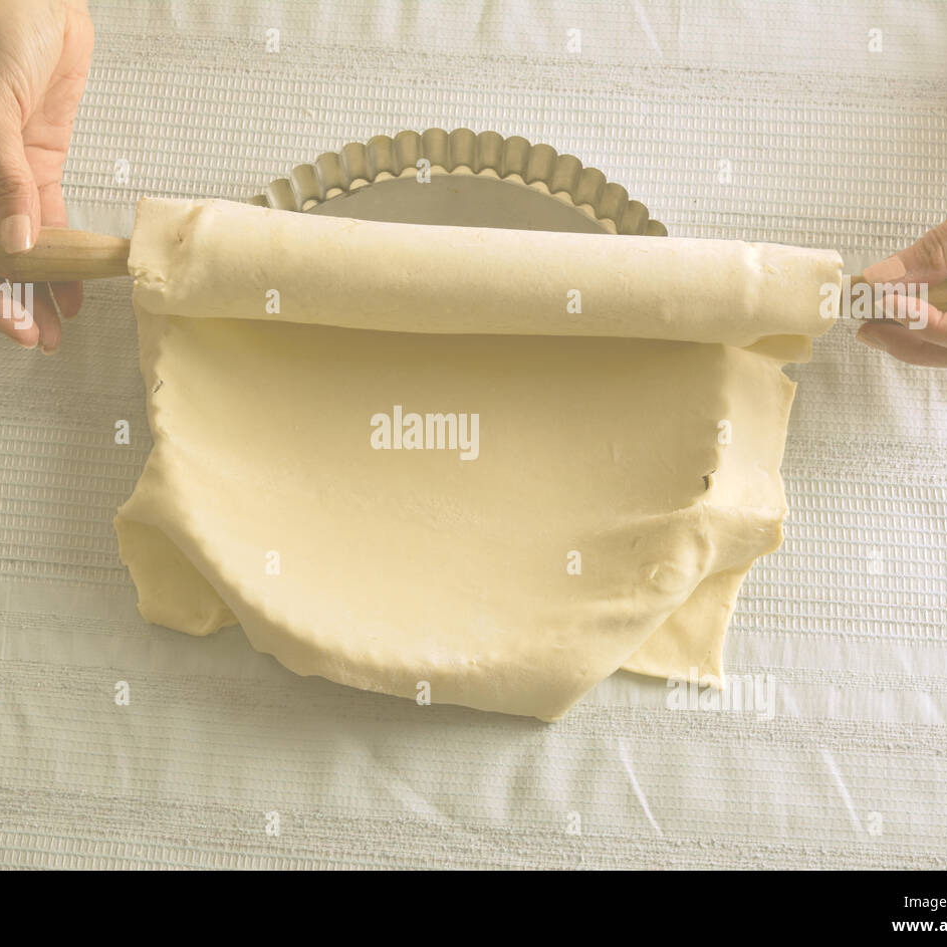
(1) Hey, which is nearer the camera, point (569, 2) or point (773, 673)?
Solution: Point (773, 673).
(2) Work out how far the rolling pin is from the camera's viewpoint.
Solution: Around 54.5 centimeters.
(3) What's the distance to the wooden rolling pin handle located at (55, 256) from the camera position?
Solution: Around 56.8 centimeters.
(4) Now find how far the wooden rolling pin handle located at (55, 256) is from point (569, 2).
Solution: Around 31.6 centimeters.
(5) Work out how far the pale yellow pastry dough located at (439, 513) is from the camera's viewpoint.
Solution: Around 59.0 centimeters.
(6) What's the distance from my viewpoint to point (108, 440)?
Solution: Around 63.0 centimeters.
